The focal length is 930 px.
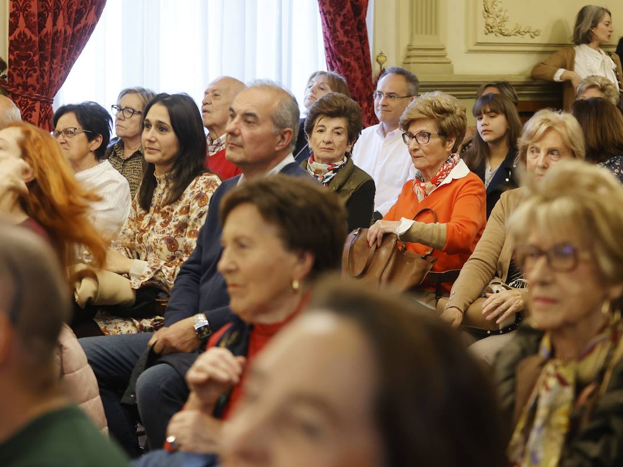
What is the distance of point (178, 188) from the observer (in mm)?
3808

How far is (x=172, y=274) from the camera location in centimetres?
351

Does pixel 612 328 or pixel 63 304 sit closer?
pixel 63 304

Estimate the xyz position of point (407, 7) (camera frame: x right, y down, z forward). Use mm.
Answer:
(742, -1758, 7216)

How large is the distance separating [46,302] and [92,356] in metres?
1.97

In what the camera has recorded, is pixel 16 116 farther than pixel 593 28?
No

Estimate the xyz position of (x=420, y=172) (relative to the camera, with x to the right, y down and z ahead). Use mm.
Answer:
(475, -267, 4061)

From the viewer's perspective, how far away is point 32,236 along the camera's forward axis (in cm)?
137

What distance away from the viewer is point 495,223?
11.6ft

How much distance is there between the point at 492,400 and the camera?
36.9 inches

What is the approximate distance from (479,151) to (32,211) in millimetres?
2615

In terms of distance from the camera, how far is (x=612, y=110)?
170 inches

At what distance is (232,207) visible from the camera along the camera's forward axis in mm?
2196

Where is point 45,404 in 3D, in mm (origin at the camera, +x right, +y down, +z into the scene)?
(-382, 246, 1331)

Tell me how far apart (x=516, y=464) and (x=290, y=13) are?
5760mm

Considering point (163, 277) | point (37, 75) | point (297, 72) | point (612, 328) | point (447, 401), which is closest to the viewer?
point (447, 401)

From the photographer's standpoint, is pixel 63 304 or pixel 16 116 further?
pixel 16 116

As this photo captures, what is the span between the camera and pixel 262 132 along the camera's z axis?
11.3ft

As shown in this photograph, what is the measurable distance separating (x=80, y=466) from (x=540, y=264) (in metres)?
0.98

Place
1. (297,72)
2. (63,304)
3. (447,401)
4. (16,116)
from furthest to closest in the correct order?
(297,72) → (16,116) → (63,304) → (447,401)

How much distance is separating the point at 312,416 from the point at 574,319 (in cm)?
107

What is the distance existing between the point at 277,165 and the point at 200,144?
2.04ft

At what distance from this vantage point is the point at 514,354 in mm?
1919
